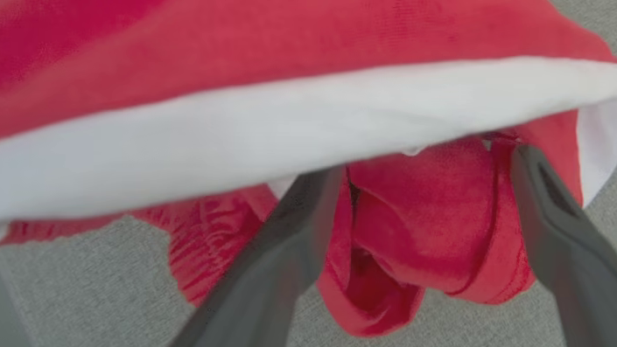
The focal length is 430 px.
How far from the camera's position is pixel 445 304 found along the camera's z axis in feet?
0.577

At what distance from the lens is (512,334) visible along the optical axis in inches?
6.89

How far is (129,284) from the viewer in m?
0.184

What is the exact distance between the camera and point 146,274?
184mm

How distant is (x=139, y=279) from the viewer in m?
0.184
